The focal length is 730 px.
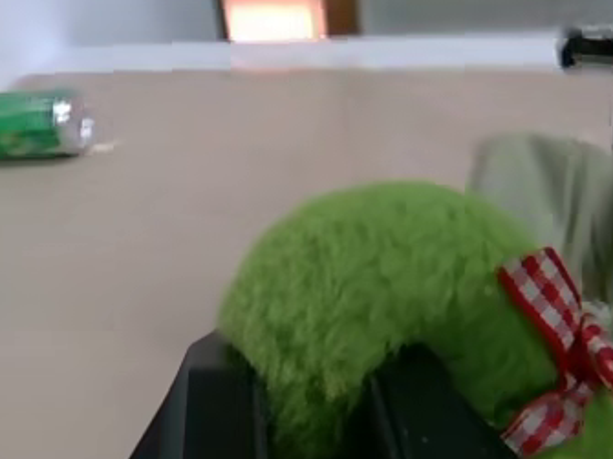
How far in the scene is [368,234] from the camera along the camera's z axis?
8.7 centimetres

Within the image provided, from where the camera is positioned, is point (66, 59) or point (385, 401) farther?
point (66, 59)

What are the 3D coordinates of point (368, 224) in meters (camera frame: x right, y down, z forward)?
(0.007, -0.001, 0.089)

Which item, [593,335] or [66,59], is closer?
[593,335]

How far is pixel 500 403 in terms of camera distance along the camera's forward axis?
91 millimetres

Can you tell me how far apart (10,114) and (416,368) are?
21.95 inches

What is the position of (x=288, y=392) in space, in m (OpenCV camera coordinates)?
(-0.002, 0.017, 0.075)

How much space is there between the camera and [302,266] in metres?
0.083

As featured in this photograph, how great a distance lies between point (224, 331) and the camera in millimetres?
82

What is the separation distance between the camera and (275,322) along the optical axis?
3.10 inches

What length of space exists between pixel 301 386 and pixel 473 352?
0.081 ft

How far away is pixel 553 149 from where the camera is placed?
19.7 centimetres

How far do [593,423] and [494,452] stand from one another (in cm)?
3.5

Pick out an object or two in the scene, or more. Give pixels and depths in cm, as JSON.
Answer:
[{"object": "green plush keychain", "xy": [396, 256], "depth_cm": 8.6}]

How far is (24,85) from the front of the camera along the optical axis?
2.439ft

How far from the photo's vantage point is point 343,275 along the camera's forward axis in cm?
8.3

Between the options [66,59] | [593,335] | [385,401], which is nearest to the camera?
[385,401]

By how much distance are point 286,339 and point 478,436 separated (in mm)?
22
